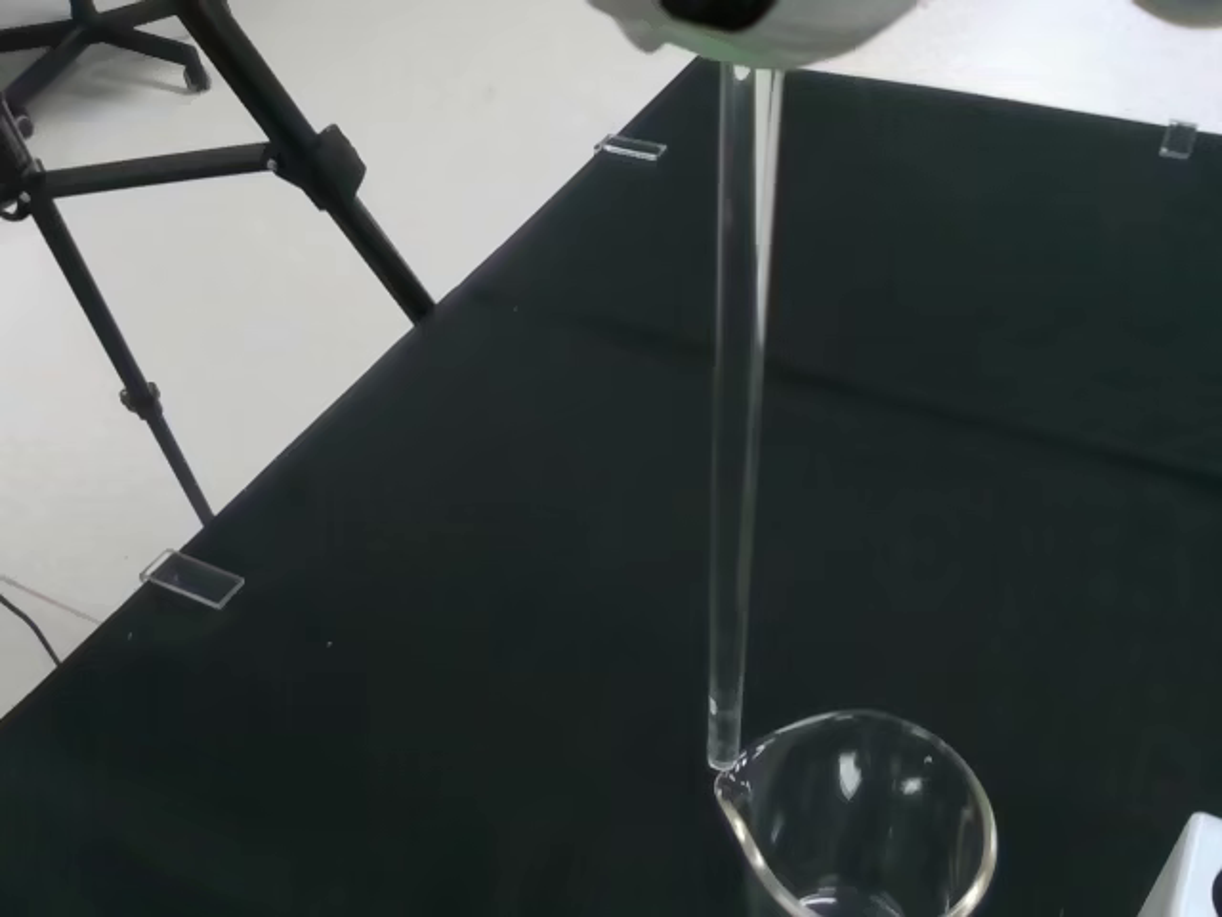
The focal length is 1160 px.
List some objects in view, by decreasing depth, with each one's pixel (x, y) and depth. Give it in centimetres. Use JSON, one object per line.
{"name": "black office chair", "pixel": [63, 41], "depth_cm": 257.2}
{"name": "clear plastic clip", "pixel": [644, 151], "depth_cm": 78.6}
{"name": "clear plastic clip", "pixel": [1179, 138], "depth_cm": 75.5}
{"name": "black tripod", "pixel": [323, 165], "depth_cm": 63.1}
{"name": "clear glass beaker", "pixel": [856, 812], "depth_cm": 35.0}

